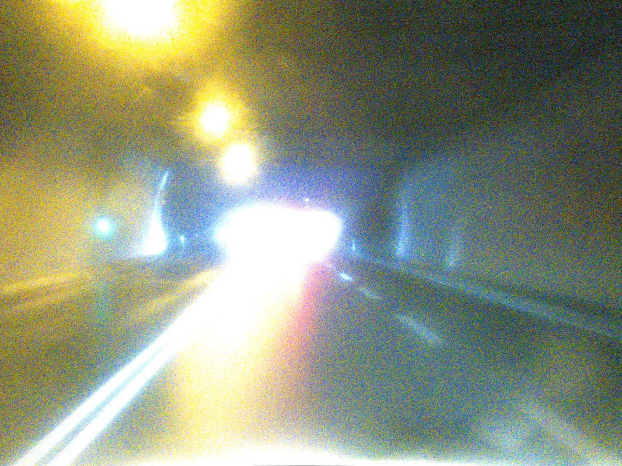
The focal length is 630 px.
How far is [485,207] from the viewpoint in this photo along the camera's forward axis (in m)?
21.7

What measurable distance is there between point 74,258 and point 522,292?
14131 millimetres

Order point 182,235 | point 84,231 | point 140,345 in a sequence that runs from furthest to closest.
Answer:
1. point 182,235
2. point 84,231
3. point 140,345

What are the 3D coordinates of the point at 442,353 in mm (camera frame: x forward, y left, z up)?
(8100, -1696, -1482)

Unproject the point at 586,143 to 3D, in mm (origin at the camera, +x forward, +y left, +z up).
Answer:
(14135, -6165, 1919)

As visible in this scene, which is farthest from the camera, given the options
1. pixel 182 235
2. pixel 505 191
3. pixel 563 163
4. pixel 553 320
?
pixel 182 235

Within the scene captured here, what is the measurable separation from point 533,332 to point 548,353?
82.3 inches

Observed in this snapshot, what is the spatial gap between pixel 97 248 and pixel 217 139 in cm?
589

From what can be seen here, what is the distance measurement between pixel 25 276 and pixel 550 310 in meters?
12.9

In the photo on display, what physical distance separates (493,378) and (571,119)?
372 inches

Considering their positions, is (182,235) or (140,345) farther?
(182,235)

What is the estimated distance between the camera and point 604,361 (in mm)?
7757

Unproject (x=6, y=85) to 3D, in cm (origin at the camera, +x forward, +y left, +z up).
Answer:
(1417, 693, 320)

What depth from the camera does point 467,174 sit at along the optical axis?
2301 centimetres

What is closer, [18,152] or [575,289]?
[575,289]

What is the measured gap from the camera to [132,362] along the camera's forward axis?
720cm

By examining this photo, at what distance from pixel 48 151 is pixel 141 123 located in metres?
4.47

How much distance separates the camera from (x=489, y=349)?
852 cm

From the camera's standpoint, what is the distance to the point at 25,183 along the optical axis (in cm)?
1689

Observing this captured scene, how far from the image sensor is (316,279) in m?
28.6

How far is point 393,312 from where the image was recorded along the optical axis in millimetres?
12120

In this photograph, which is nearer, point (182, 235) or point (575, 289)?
point (575, 289)

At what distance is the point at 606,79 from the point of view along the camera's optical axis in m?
12.6
